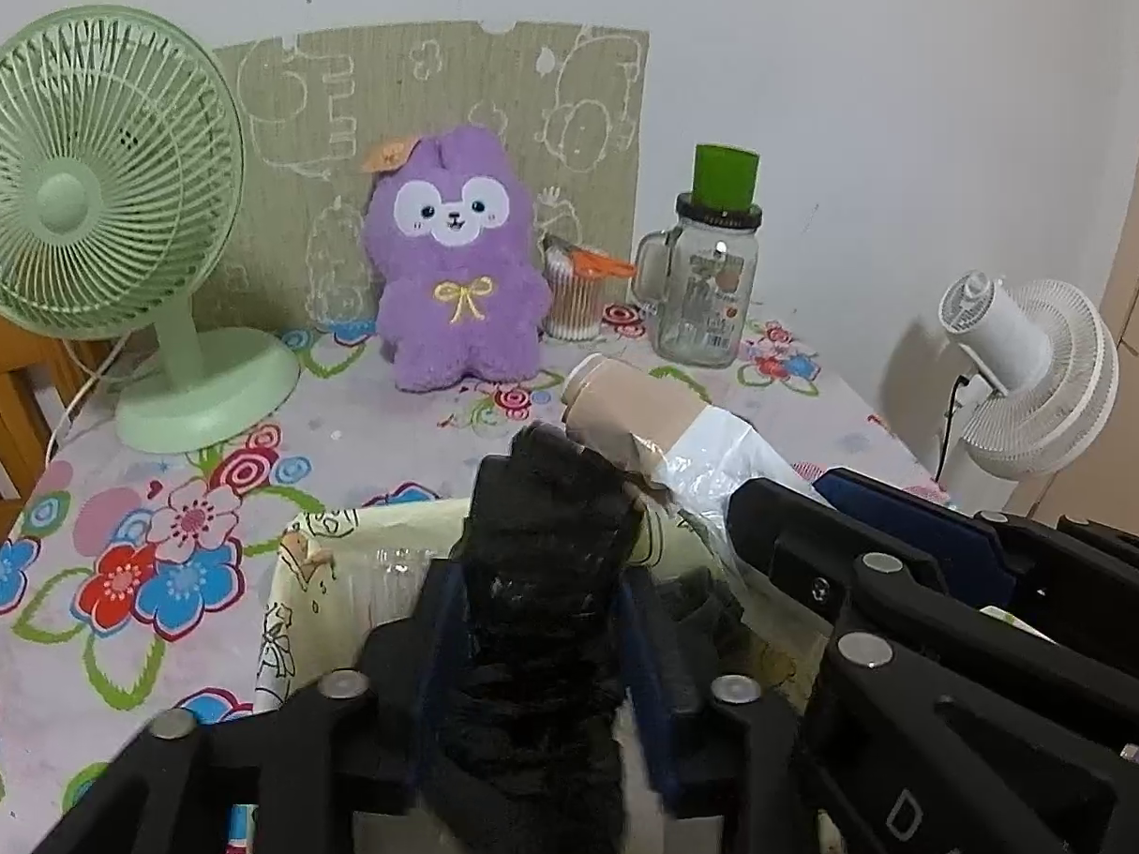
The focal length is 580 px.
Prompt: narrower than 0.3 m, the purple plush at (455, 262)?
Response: yes

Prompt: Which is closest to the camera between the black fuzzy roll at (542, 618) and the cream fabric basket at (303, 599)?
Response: black fuzzy roll

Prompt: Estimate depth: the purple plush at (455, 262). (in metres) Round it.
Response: 0.41

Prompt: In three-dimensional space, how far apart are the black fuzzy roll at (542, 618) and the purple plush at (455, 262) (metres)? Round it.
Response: 0.35

